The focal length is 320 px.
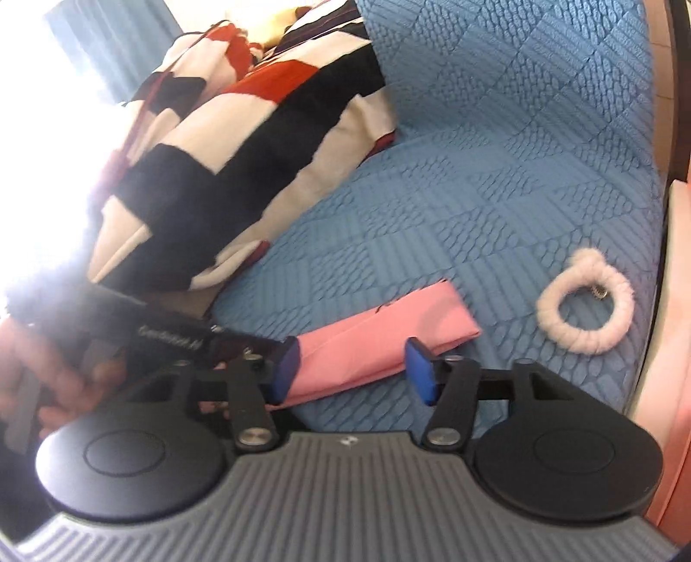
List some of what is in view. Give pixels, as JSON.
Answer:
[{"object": "white fluffy hair ring", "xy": [587, 309]}]

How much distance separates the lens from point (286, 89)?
35.0 centimetres

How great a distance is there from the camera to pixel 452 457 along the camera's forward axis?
4.8 centimetres

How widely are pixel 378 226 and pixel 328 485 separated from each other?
0.299 meters

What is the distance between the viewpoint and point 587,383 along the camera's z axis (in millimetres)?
152

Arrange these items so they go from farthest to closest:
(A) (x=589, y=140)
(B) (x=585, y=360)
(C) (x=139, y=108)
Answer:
(C) (x=139, y=108) > (A) (x=589, y=140) > (B) (x=585, y=360)

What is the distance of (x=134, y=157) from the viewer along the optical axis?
1.060 ft

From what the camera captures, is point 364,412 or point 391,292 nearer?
point 364,412

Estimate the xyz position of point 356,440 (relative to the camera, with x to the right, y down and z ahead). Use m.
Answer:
(0.001, 0.032, 0.054)

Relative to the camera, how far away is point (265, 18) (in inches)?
43.60

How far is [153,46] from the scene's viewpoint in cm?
160.9

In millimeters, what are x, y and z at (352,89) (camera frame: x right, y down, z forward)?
(3, -246, 387)

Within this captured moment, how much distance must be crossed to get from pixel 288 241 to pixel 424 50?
29.1cm

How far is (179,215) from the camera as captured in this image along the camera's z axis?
0.305m

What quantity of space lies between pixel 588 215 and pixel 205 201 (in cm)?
38.2

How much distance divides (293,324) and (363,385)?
9.6cm

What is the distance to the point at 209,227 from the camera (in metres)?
0.330

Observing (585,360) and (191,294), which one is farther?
(191,294)
